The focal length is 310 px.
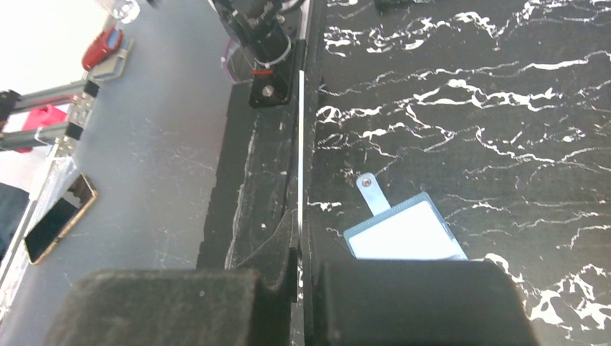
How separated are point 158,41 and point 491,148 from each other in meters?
0.683

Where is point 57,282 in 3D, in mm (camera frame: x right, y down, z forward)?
(-419, 178, 520)

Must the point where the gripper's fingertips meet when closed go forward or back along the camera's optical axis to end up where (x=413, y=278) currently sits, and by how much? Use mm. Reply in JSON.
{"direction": "back", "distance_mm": 117}

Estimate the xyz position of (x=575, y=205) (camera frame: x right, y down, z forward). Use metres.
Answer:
(0.257, 0.028, 0.295)

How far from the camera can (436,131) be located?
372 mm

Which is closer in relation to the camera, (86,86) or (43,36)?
(86,86)

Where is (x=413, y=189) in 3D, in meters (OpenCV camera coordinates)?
(0.123, 0.015, 0.358)

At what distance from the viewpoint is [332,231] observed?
0.375m

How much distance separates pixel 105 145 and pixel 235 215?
367 mm

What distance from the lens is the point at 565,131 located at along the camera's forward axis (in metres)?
0.321

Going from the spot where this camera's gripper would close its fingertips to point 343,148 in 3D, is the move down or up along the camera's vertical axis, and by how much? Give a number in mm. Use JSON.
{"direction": "up", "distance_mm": 55}

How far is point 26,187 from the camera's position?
2.496 feet

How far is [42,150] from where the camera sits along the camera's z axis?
72.9 cm

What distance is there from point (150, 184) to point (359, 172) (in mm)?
355

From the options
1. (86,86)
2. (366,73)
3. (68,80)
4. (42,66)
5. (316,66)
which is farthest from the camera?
(42,66)

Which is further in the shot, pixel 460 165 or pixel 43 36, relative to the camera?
pixel 43 36

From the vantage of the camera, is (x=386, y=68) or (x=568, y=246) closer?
(x=568, y=246)

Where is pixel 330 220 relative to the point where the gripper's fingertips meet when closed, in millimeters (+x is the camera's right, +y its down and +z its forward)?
(31, 34, 232)

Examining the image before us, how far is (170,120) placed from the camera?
565 millimetres

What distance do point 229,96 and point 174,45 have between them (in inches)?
9.41

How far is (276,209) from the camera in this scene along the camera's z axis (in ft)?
1.373

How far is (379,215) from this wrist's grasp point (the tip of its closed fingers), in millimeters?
223

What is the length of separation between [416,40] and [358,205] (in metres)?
0.249

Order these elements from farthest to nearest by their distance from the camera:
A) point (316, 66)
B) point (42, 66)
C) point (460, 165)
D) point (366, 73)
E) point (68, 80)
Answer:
point (42, 66)
point (68, 80)
point (316, 66)
point (366, 73)
point (460, 165)

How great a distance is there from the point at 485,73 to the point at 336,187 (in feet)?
0.752

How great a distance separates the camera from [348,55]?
1.530 feet

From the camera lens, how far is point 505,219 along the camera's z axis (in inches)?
12.28
